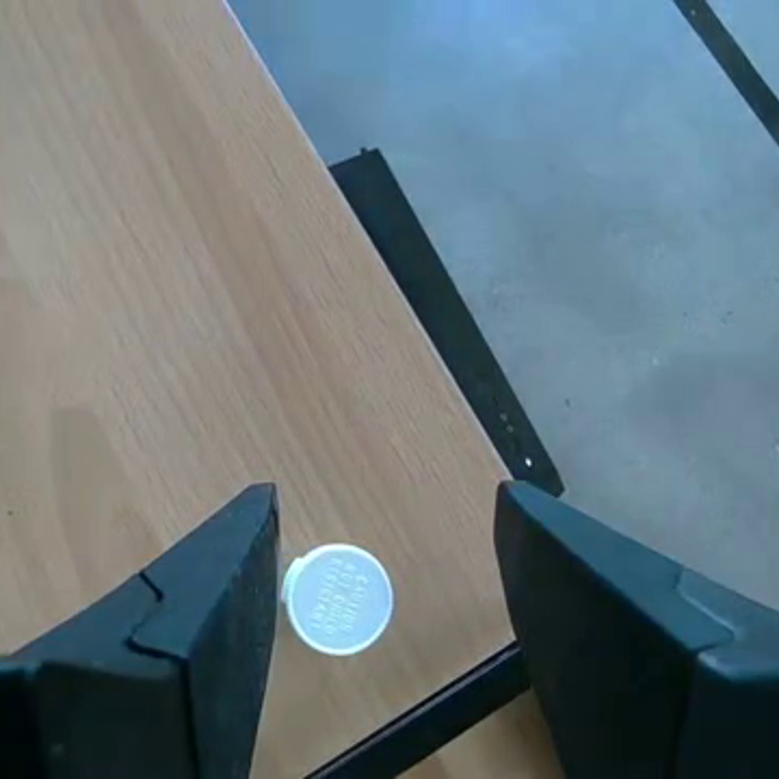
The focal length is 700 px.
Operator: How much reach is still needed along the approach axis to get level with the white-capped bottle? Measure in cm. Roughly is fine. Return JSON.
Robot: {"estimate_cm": 5}
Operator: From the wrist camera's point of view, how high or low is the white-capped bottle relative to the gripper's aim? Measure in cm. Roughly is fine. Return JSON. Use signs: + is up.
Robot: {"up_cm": -5}
